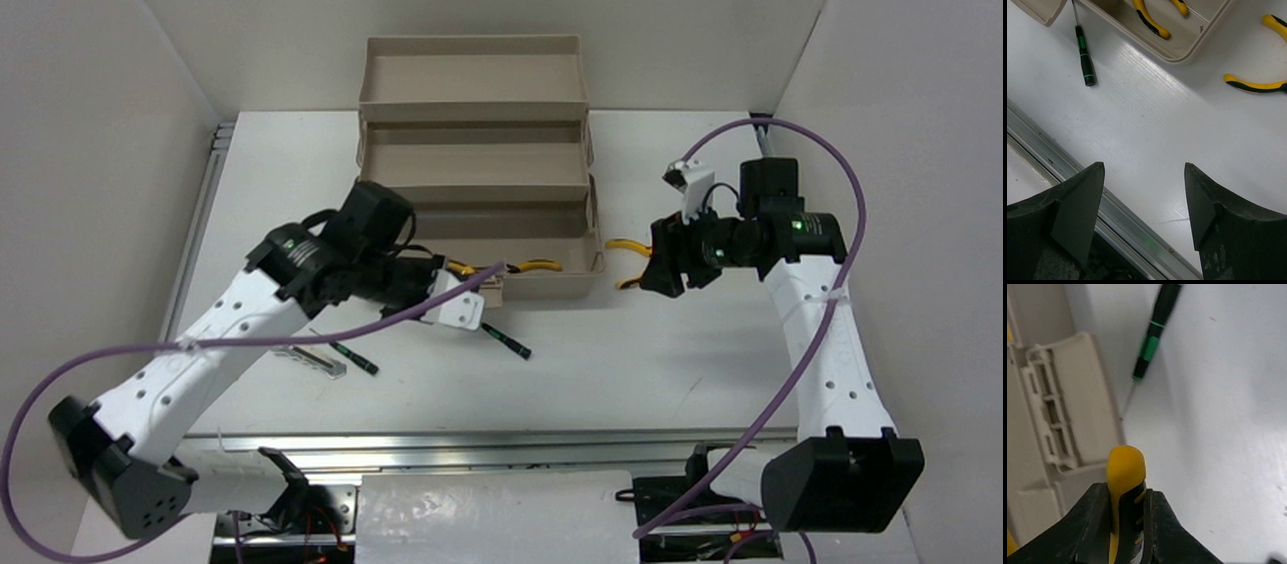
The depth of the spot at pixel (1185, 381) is 366 millimeters.
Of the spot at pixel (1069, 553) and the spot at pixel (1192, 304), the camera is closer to the spot at pixel (1069, 553).
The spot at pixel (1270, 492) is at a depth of 353 millimeters.
